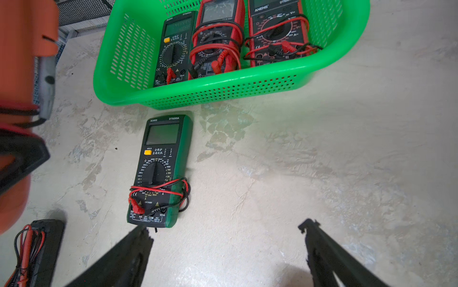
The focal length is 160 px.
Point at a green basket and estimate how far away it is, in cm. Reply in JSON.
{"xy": [337, 18], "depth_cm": 18.7}
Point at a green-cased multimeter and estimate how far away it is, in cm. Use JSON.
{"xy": [166, 142], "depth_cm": 27.5}
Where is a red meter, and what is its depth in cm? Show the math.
Position in the image: (218, 35)
Opposite edges: (192, 38), (243, 40)
Apparent size = sqrt((243 - 192)^2 + (40 - 38)^2) = 51 px
Real size ≈ 8.8 cm
Depth = focal length * real size / apparent size = 160 * 8.8 / 51 = 27.6 cm
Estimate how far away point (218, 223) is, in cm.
24.1
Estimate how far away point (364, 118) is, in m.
0.22
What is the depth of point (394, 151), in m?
0.20
